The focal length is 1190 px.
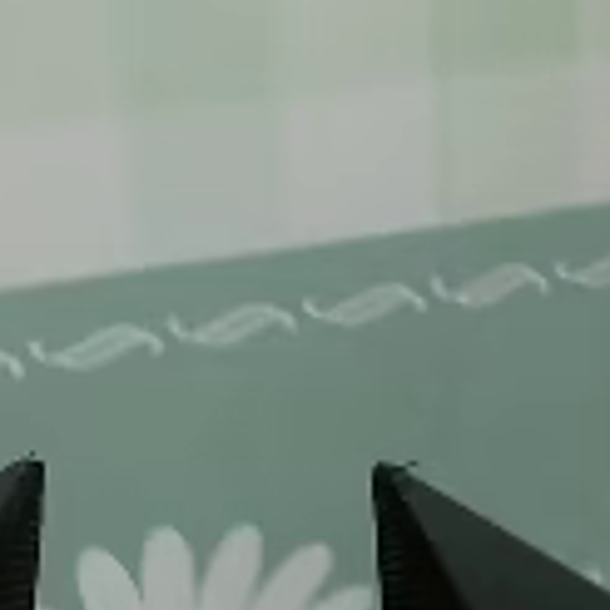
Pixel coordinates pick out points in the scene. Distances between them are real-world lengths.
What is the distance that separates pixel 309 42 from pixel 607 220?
95 millimetres

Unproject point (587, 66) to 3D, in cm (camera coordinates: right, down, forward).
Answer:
(7.2, -6.1, 31.2)

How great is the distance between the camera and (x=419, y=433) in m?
0.320

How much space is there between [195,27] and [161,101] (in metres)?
0.019

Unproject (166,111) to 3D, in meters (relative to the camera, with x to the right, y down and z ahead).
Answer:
(-0.033, -0.046, 0.283)

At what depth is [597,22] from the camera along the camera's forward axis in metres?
0.309

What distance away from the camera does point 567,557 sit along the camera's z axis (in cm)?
34.1

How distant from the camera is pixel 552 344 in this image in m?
0.326

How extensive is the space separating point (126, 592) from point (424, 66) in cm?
15.4

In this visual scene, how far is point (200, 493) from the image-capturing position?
306 mm

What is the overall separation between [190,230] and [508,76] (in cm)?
9.0

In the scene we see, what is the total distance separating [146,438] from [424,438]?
75 mm

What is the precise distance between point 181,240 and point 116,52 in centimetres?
4.8

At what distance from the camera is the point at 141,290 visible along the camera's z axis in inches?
11.46

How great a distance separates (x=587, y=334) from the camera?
1.079 feet

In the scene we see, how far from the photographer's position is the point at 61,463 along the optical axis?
0.294m

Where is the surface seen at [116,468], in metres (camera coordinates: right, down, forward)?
(-0.047, 0.041, 0.298)

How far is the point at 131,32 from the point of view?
277 millimetres
